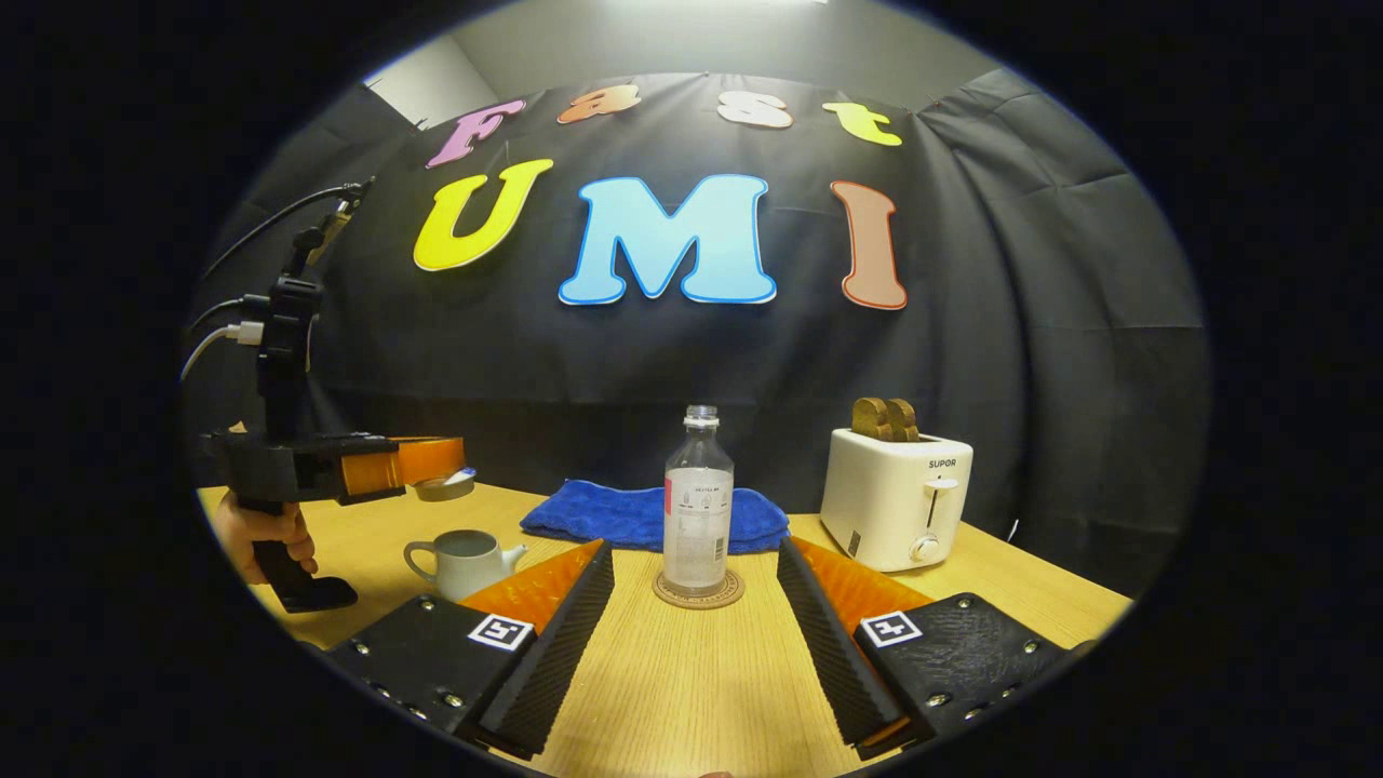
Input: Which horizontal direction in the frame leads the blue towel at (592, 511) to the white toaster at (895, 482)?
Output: right
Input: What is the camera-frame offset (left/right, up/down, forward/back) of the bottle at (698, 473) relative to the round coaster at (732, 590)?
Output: 3.4 centimeters left; 14.7 centimeters up; 2.3 centimeters back
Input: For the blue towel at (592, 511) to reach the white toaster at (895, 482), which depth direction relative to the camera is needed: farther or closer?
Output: closer
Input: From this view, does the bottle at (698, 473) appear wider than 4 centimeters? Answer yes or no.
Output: yes
